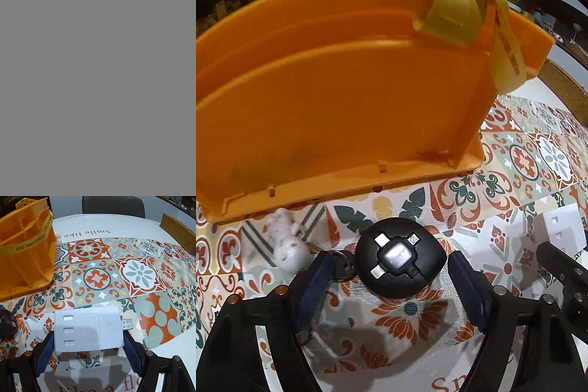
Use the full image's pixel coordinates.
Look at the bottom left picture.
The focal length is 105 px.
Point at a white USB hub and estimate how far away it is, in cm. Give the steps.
Location: (87, 328)
Opposite edges: (86, 308), (90, 350)
Size in the image = √((90 − 86)² + (350 − 308)²) = 42 px
Physical size ≈ 4.6 cm
Distance = focal length × physical size ÷ size in the image = 105 × 4.6 ÷ 42 = 11.5 cm
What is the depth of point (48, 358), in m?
0.09
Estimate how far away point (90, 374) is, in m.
0.12
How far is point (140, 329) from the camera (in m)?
0.14
